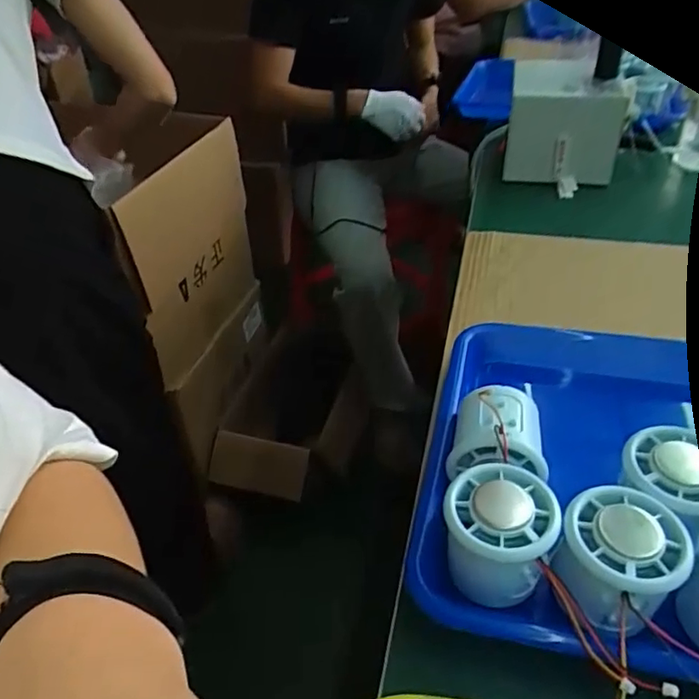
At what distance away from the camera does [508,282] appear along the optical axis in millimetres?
555

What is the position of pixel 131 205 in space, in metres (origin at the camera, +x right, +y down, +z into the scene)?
(-0.308, -0.203, 0.828)

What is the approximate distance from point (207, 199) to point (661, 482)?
0.845 m

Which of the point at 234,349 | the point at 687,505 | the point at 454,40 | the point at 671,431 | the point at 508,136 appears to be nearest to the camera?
the point at 687,505

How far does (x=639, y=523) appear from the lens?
0.923 ft

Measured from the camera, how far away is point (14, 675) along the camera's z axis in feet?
0.516

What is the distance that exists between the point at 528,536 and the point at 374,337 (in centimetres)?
101.5

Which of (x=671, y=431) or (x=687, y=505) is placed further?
(x=671, y=431)

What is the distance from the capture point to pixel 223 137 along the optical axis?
0.968 meters

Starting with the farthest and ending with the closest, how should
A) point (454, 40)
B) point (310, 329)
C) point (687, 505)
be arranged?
point (454, 40) > point (310, 329) > point (687, 505)

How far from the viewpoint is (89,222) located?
53.6 cm

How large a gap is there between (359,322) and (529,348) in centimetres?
85.3

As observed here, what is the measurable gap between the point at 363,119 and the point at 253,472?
2.277ft

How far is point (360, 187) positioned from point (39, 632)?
1177 millimetres

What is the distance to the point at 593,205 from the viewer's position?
0.680m

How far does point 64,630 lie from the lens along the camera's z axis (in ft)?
0.550

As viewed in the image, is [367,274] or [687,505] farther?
[367,274]

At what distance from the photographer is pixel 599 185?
2.269ft

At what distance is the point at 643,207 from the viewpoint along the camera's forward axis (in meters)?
0.657

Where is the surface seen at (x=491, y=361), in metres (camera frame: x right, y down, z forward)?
(0.111, 0.010, 0.459)

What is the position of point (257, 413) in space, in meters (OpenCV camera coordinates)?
(-0.234, 0.160, 1.479)

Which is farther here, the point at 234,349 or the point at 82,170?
the point at 234,349

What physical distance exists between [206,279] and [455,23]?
3.145ft
